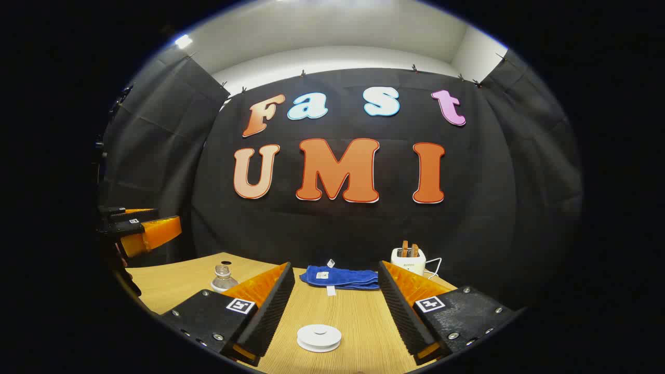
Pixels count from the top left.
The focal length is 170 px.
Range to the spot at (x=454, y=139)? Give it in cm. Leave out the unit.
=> 59.8
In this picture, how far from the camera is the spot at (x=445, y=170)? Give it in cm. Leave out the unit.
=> 59.8
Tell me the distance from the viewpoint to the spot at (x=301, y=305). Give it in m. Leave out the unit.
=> 0.390
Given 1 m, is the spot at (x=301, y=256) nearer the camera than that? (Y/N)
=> Y.
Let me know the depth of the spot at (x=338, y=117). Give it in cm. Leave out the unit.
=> 74.9
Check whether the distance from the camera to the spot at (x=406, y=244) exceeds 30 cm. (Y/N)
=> Y.
